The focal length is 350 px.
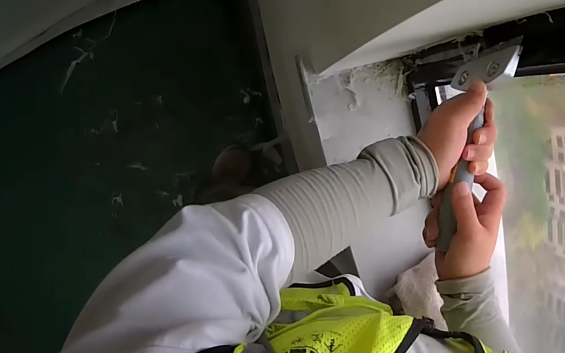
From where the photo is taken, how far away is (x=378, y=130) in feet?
1.64

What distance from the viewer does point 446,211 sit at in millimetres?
317

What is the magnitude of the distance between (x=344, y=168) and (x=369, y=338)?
5.66 inches

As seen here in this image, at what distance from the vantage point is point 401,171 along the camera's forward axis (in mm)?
288

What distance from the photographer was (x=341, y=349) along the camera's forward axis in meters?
0.18

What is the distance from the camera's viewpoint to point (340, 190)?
27.5cm

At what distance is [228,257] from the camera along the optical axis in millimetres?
221

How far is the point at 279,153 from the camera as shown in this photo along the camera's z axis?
1.12 meters

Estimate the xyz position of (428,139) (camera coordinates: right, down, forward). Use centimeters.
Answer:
(13.0, -3.5, 29.3)

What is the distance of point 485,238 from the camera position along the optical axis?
11.10 inches

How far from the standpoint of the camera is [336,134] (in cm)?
49.7

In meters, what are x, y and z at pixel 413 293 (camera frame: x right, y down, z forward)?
(0.187, 0.173, 0.465)

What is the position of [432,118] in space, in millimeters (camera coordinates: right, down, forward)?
(139, -57, 304)
